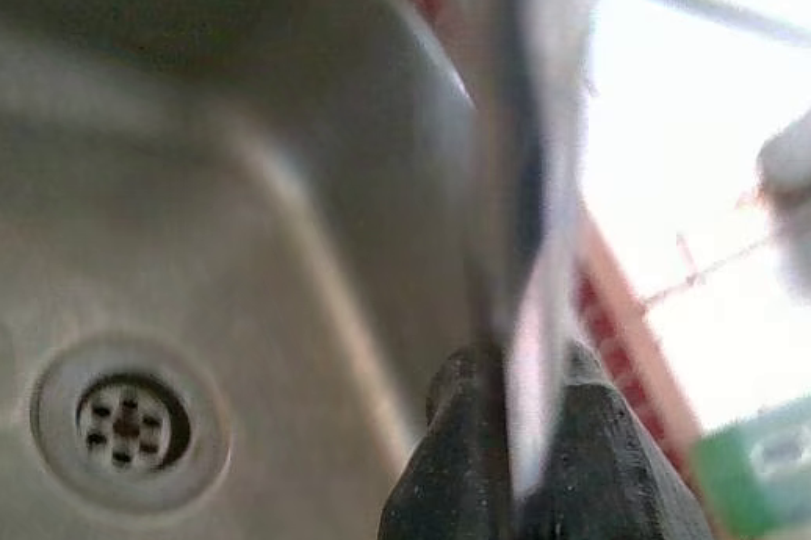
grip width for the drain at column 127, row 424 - 7.9 centimeters
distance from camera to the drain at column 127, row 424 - 29.0 centimeters
